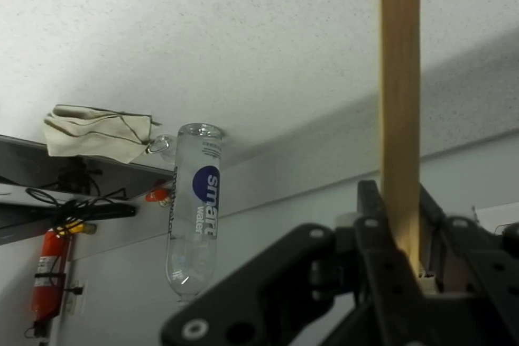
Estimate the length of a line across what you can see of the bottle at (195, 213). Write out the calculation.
Actual span ~ 6.8 cm
Edge pixels: (169, 212), (216, 215)
Apparent span = sqrt((216 - 169)**2 + (215 - 212)**2) = 47 px
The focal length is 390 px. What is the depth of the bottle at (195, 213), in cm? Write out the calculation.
Depth = focal length * actual span / apparent span = 390 * 6.8 / 47 = 56.4 cm
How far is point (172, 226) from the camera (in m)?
0.578
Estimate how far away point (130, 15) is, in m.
0.400
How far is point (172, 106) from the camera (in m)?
0.582
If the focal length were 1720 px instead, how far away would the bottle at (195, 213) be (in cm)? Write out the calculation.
Depth = focal length * actual span / apparent span = 1720 * 6.8 / 47 = 248.9 cm
